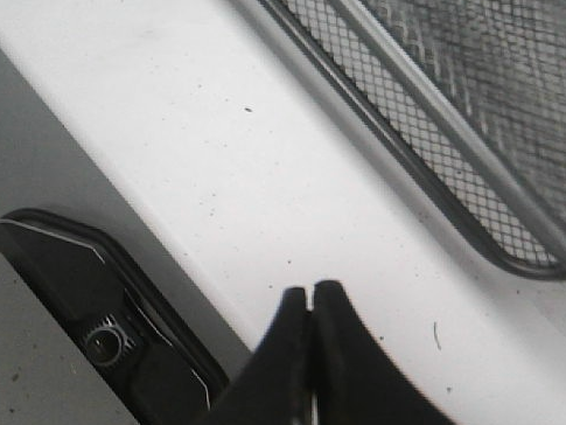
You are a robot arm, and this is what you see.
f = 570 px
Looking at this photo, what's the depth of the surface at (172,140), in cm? It's 23.3cm away.
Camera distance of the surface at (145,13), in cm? It's about 23.6cm away.
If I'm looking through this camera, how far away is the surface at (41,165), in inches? 40.0in.
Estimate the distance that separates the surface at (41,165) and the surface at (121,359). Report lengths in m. Somewhere around 0.366m.
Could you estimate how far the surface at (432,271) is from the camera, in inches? It's about 8.9in away.
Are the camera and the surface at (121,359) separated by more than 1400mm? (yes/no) No.
